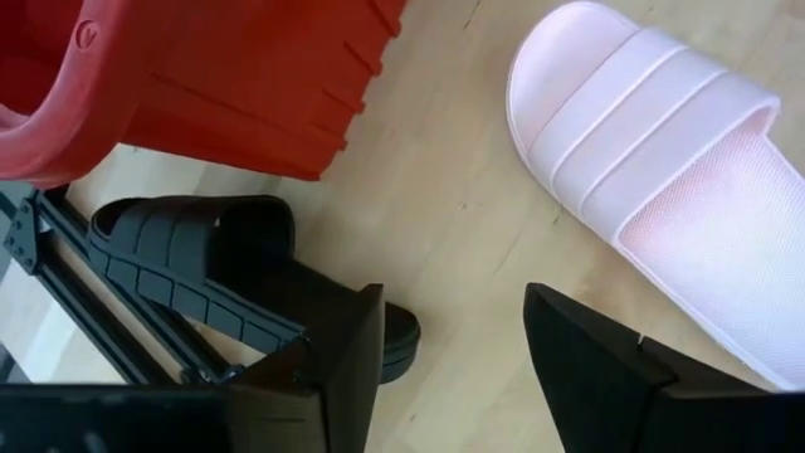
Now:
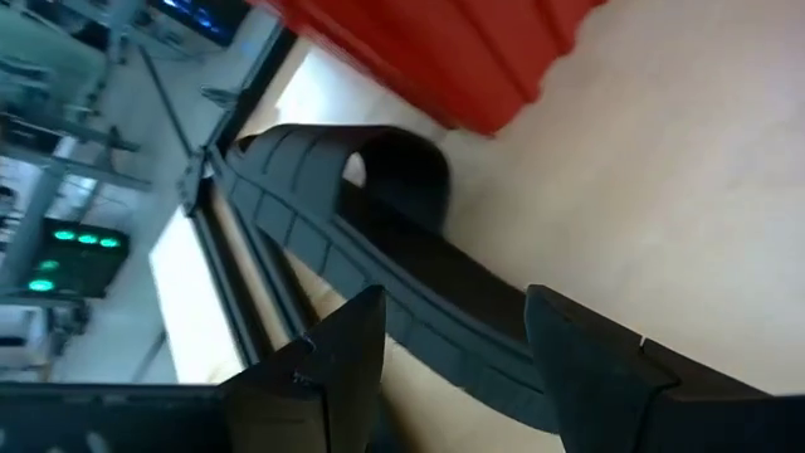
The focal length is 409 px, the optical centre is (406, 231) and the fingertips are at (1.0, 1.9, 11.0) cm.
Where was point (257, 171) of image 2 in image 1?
[128, 252]
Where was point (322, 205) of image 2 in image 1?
[196, 274]
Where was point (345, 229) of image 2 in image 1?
[216, 288]
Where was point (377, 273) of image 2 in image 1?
[252, 316]
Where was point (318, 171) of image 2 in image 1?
[186, 247]
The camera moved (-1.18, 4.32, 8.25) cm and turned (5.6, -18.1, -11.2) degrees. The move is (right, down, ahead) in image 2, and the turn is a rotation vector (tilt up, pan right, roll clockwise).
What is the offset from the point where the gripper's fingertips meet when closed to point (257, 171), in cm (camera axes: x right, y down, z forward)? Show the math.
Same point in image 1: (128, 252)
Lens distortion: small
With the camera's turn undone = (128, 252) rotated by (-5.6, 18.1, 11.2) degrees = (284, 251)
Shift in y = 251 - 171 = 80 px
Pixels from centre = 251 - 231 = 20 px
Depth = (focal length * move down - pixels from centre * move ahead) / shift = (409 * 4.32 - 20 * 8.25) / 80 = (1766.88 - 165) / 80 = 1601.88 / 80 = 20.0 cm
Right of the camera = (x - centre x) * depth / focal length = (257 - 406) * 20.0 / 409 = -7.3 cm
Down from the camera = (y - centre y) * depth / focal length = (171 - 231) * 20.0 / 409 = -2.9 cm
Offset = (right, down, depth) - fingertips = (-7.3, -2.9, 20.0) - (1.0, 1.9, 11.0) = (-8.3, -4.8, 9.0) cm
Between the fingers? no
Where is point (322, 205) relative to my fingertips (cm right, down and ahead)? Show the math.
Same point in image 1: (196, 274)
Lens distortion: small
With the camera's turn undone = (196, 274) rotated by (-5.6, 18.1, 11.2) degrees = (331, 282)
Shift in y = 282 - 205 = 77 px
Pixels from centre = 282 - 231 = 51 px
Depth = (focal length * move down - pixels from centre * move ahead) / shift = (409 * 4.32 - 51 * 8.25) / 77 = (1766.88 - 420.75) / 77 = 1346.13 / 77 = 17.5 cm
Right of the camera = (x - centre x) * depth / focal length = (322 - 406) * 17.5 / 409 = -3.6 cm
Down from the camera = (y - centre y) * depth / focal length = (205 - 231) * 17.5 / 409 = -1.1 cm
Offset = (right, down, depth) - fingertips = (-3.6, -1.1, 17.5) - (1.0, 1.9, 11.0) = (-4.6, -3.0, 6.5) cm
Between the fingers? no
